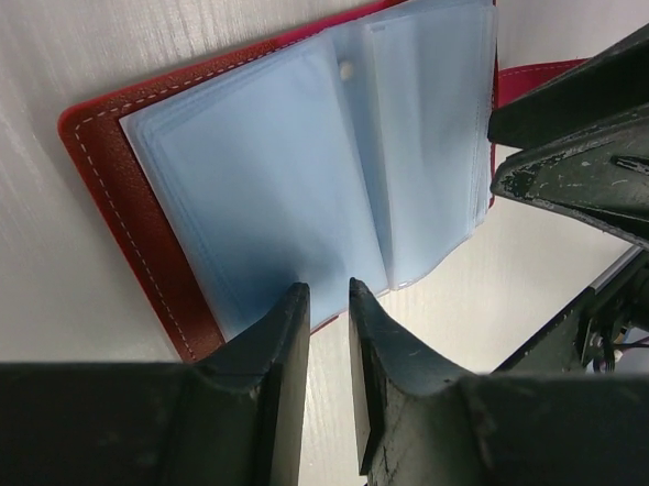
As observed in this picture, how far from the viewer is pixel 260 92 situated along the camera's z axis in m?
0.113

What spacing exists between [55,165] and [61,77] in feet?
0.064

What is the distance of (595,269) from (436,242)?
9.98 inches

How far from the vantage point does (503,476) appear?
2.9cm

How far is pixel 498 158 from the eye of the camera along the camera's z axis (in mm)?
206

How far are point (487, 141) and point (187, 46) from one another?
0.130 metres

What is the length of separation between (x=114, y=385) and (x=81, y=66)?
86 mm

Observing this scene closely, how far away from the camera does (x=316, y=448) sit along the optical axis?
200 millimetres

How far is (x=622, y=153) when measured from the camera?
0.407 feet

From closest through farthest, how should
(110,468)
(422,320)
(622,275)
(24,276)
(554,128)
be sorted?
1. (110,468)
2. (24,276)
3. (554,128)
4. (422,320)
5. (622,275)

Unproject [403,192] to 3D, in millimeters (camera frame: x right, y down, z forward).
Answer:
(29, -18, 158)

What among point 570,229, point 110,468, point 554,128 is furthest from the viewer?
point 570,229

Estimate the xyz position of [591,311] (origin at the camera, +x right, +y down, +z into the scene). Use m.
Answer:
(0.226, 0.058, 0.362)

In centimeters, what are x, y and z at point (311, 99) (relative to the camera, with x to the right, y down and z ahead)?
(-0.4, -4.1, 12.3)

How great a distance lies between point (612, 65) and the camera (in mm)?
140

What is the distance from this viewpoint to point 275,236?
0.436 feet

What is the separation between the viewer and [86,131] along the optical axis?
9.5cm

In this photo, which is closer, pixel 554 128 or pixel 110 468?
pixel 110 468

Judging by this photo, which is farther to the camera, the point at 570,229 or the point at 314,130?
the point at 570,229

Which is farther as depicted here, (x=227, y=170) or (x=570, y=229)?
(x=570, y=229)

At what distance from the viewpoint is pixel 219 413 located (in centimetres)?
4.4

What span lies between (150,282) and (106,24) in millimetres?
64
